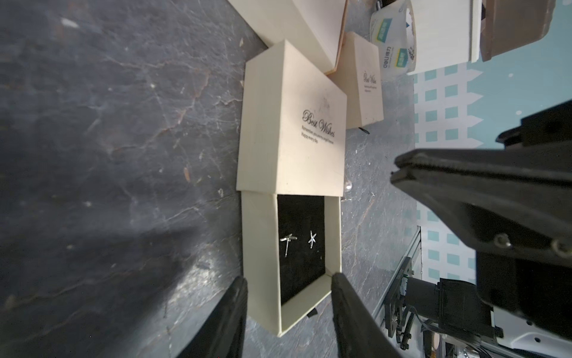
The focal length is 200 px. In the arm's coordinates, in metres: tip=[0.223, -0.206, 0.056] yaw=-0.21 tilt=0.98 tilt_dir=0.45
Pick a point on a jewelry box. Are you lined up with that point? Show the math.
Jewelry box: pixel (294, 123)
Going straight down, the gripper lands at: (233, 264)
Error right in the picture ≈ 0.015 m
Error up in the picture ≈ 0.079 m
Picture right, in the arm's axes = (cos(yaw), sin(yaw)) = (cos(-0.21), sin(-0.21)) = (0.978, -0.208)
Picture up, in the arm's axes = (-sin(yaw), cos(yaw)) = (0.208, 0.978)
Move = error right × picture right + error up × picture up = 0.015 × (0.978, -0.208) + 0.079 × (0.208, 0.978) = (0.031, 0.074) m
New position = tip + move = (0.223, -0.206) + (0.031, 0.074) = (0.254, -0.132) m
Length of the move = √(0.031² + 0.074²) = 0.080 m
Lined up (within 0.02 m)? 0.080 ≥ 0.02, so no
